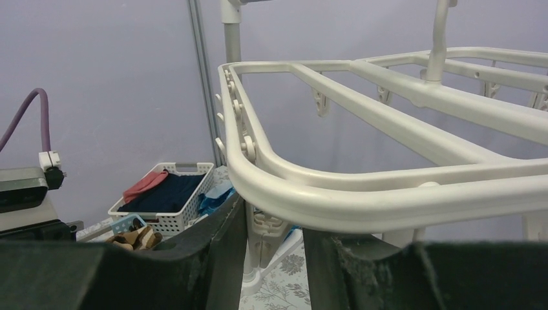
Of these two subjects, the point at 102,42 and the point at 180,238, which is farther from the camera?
the point at 102,42

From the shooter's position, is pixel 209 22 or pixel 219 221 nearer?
pixel 219 221

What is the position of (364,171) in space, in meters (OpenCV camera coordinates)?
(0.223, 0.034, 0.712)

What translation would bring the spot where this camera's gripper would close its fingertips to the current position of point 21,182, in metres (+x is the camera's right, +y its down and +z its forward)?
(-0.233, 0.004, 0.104)

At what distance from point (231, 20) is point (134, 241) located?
50.9cm

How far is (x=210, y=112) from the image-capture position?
1.05 metres

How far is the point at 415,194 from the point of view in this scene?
0.274 feet

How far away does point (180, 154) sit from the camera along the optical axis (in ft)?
3.35

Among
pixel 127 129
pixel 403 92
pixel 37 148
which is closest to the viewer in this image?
pixel 403 92

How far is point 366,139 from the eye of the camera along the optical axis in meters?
0.67

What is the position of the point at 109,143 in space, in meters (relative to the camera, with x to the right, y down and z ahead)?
(-0.504, -0.044, 0.838)

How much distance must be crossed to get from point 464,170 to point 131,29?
3.050ft

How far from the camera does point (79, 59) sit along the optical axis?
0.73 metres

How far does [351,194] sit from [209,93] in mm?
1008

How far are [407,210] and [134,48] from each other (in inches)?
36.51

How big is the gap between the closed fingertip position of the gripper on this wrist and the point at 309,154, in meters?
0.67

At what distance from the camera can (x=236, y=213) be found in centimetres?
11.2

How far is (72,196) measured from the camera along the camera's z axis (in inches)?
31.60

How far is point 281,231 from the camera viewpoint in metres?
0.12

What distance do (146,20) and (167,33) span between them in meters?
0.07

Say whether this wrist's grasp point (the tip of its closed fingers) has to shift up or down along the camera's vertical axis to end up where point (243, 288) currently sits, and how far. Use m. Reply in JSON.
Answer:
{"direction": "down", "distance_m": 0.247}

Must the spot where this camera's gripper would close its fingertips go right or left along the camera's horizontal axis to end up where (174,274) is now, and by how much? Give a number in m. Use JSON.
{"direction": "left", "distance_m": 0.017}

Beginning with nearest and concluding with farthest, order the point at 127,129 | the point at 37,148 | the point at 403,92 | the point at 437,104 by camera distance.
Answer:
the point at 437,104 < the point at 403,92 < the point at 37,148 < the point at 127,129

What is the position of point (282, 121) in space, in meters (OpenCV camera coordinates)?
(0.016, -0.109, 0.834)

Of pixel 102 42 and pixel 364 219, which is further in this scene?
pixel 102 42

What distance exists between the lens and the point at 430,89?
241 mm

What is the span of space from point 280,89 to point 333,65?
1.456ft
